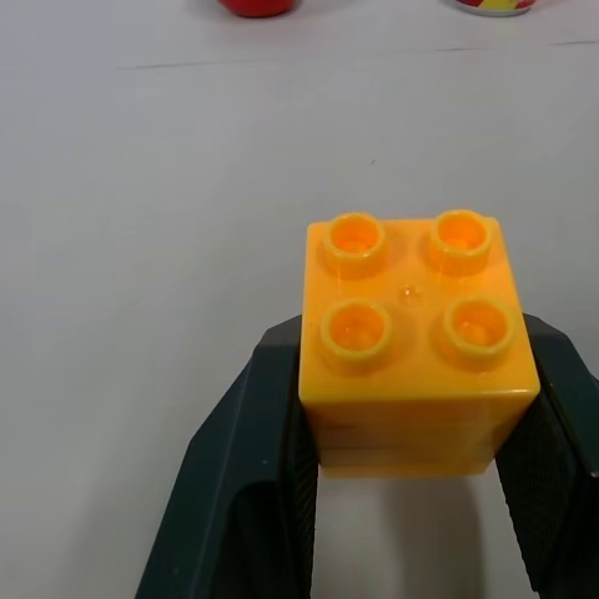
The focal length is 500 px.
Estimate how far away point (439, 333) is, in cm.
6.9
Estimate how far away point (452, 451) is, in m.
0.081
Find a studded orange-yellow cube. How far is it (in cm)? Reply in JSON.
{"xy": [421, 379], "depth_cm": 6.6}
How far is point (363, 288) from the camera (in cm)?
7.6
